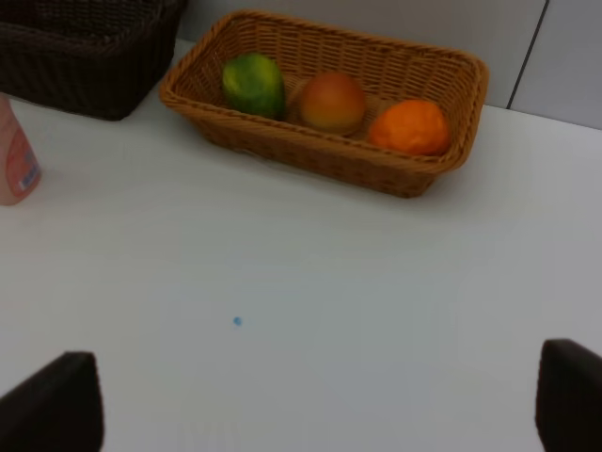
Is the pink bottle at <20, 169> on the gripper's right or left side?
Left
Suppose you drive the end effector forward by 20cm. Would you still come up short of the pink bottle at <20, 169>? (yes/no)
Yes
